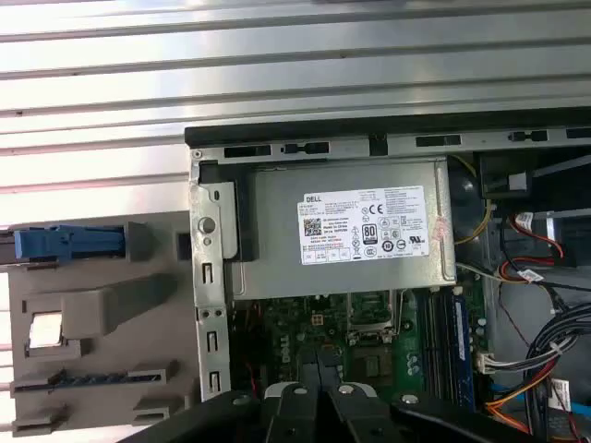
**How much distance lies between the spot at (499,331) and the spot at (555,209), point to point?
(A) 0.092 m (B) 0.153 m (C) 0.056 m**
B

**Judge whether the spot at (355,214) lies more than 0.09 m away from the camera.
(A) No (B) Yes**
B

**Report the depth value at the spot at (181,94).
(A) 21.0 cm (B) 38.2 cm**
B

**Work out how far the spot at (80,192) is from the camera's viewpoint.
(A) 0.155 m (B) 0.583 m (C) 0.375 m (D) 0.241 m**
C

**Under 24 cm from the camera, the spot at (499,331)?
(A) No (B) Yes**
A

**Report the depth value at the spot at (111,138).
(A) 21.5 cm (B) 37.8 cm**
B

